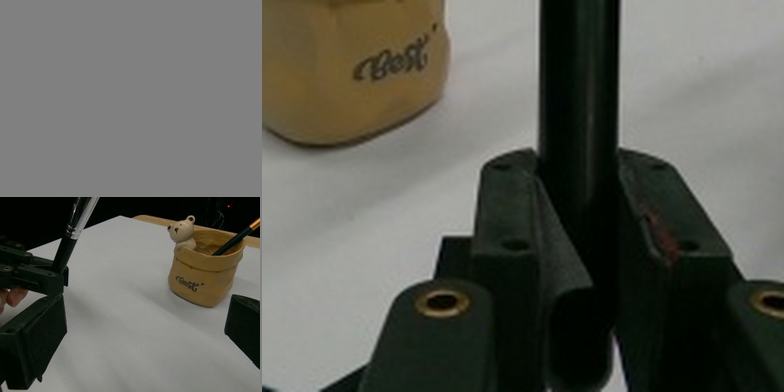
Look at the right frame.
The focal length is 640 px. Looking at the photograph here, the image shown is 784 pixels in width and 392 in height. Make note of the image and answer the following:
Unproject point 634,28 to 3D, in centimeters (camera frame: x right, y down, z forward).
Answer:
(6.1, -9.1, 34.5)

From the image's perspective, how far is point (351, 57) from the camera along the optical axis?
218 millimetres

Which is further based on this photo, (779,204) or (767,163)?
(767,163)

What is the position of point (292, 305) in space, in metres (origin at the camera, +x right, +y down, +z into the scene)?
(-0.066, 0.031, 0.184)

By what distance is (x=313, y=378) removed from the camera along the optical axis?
0.548ft

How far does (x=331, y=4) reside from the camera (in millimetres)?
204

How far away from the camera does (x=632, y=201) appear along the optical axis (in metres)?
0.080

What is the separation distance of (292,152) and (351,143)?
0.022 meters

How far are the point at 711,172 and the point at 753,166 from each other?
1.9cm

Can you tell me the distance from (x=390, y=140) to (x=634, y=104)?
11.0cm

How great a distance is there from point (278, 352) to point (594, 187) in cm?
12.3

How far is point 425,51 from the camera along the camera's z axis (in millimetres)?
240

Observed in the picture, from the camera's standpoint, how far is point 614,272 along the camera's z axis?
8.9 centimetres

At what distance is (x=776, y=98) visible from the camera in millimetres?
301

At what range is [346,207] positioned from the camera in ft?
0.713

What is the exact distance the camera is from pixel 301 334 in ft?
0.579

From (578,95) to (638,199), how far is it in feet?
0.050

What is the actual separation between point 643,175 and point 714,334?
25 mm

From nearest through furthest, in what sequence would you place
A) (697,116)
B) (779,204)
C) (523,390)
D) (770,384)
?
(770,384) < (523,390) < (779,204) < (697,116)

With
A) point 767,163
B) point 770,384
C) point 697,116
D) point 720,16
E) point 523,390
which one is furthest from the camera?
point 720,16

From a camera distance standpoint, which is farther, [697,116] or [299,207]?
[697,116]

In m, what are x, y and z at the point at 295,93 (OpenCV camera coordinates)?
(-0.080, -0.036, 0.223)

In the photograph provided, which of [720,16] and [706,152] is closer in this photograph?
[706,152]
